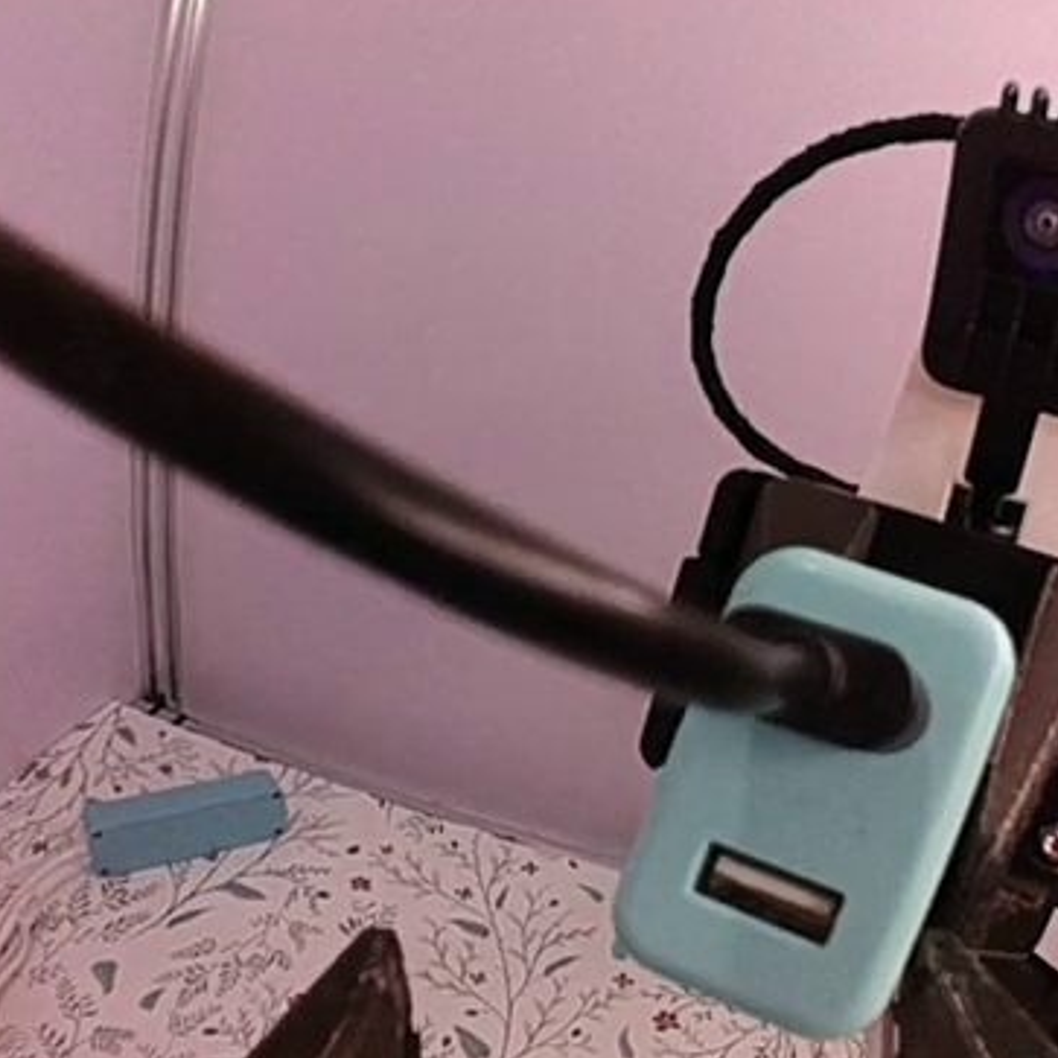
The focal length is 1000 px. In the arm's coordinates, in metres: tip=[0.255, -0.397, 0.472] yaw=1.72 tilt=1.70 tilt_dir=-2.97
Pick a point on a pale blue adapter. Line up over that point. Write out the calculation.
Pale blue adapter: pixel (782, 878)
Spot straight below the gripper: (655, 984)
Gap right in the picture: about 0.006 m
Gap up in the picture: about -0.010 m (measured parallel to the ground, though from here the point appears above the landing spot)
Picture right, in the arm's axes = (cos(yaw), sin(yaw)) = (cos(1.72), sin(1.72)) = (-0.149, 0.989)
Picture up, in the arm's axes = (-sin(yaw), cos(yaw)) = (-0.989, -0.149)
Move = gap right * picture right + gap up * picture up = 0.006 * (-0.149, 0.989) + (-0.010) * (-0.989, -0.149) = (0.009, 0.007) m
Target = tip + move = (0.255, -0.397) + (0.009, 0.007) = (0.264, -0.390) m
Length of the move = sqrt(0.009^2 + 0.007^2) = 0.011 m
Lined up before moving (within 0.02 m)? 0.011 < 0.02, so yes
